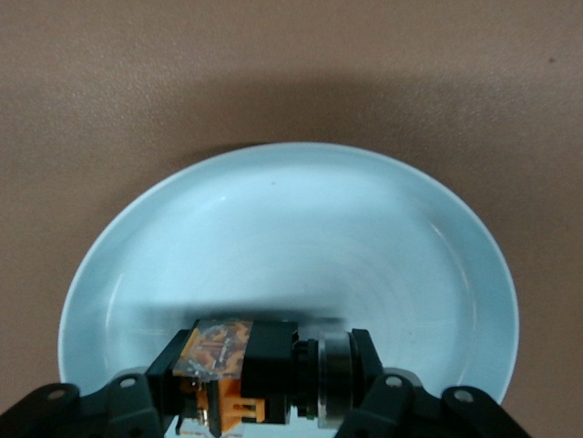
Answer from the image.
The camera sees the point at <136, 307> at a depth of 5.8 in.
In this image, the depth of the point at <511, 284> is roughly 5.5 in.
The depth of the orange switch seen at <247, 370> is 4.7 in.
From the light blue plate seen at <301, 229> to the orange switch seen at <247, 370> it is 2.2 in.
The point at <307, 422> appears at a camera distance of 6.7 in.
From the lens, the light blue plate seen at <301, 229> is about 5.6 in away.
